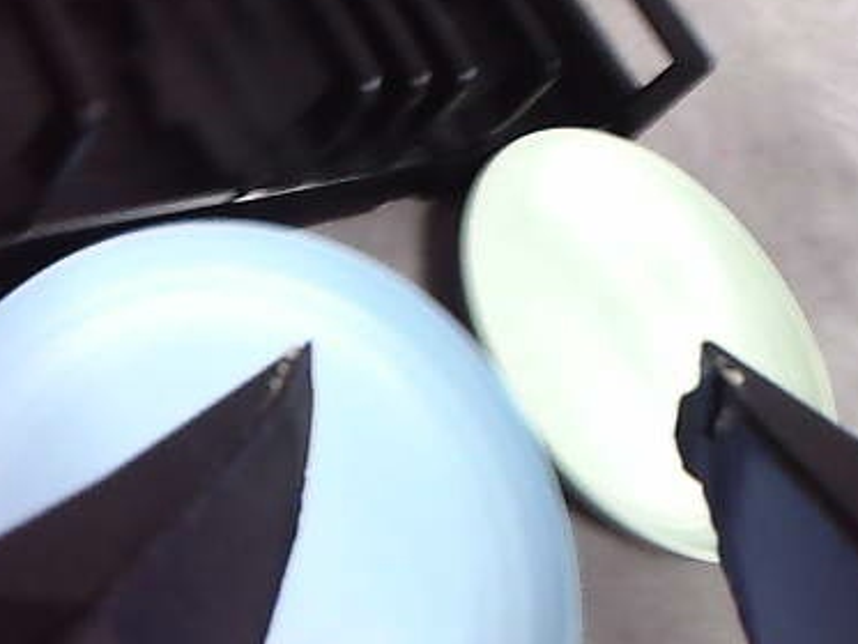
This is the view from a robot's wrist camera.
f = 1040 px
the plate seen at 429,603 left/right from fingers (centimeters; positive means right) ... -2.5
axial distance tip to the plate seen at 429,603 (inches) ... 6.0
